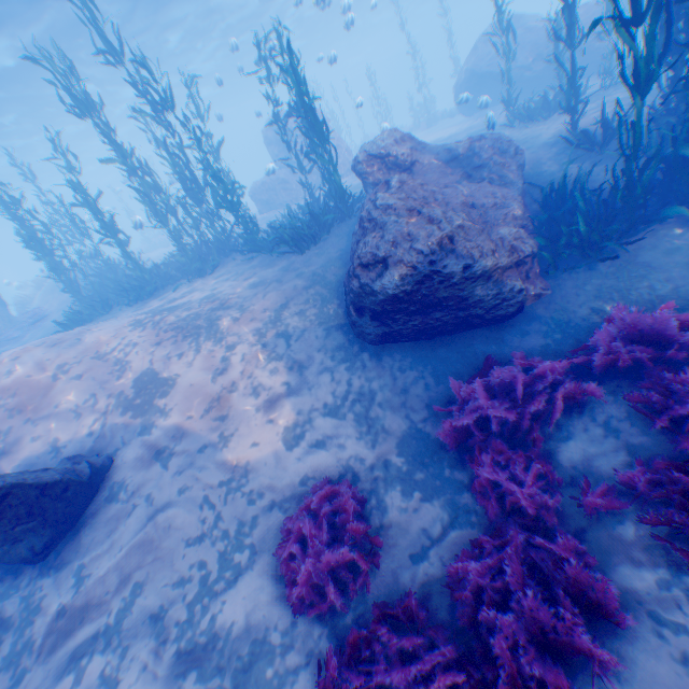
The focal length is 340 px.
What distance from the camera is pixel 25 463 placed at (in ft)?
21.0

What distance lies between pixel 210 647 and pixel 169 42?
36.5 meters

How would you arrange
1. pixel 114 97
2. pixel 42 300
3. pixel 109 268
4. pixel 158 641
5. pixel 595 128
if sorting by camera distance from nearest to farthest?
1. pixel 158 641
2. pixel 595 128
3. pixel 109 268
4. pixel 42 300
5. pixel 114 97

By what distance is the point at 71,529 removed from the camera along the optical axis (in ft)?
17.9

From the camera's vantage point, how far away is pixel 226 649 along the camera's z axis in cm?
397

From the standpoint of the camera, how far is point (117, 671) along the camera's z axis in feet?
13.2

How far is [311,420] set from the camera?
5.93 m

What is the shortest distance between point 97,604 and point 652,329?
7.98 m

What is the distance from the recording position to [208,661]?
3.92m

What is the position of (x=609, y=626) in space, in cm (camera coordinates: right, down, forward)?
(243, 258, 315)

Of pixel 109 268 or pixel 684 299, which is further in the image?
pixel 109 268

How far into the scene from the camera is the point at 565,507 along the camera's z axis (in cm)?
400

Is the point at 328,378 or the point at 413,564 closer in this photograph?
the point at 413,564

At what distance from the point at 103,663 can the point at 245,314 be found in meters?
5.95

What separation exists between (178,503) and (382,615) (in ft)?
11.1

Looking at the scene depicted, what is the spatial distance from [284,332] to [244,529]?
3.74 metres

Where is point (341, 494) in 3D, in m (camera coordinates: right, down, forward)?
(-0.04, 2.12, 4.86)

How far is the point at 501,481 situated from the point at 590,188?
24.0 ft

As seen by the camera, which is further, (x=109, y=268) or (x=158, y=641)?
(x=109, y=268)

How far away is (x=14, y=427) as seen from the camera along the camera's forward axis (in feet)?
22.3

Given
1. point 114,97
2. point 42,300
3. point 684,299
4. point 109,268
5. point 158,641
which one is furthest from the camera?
point 114,97

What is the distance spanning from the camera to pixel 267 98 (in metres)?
11.1

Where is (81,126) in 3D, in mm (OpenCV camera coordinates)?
(-26312, -21792, 34438)
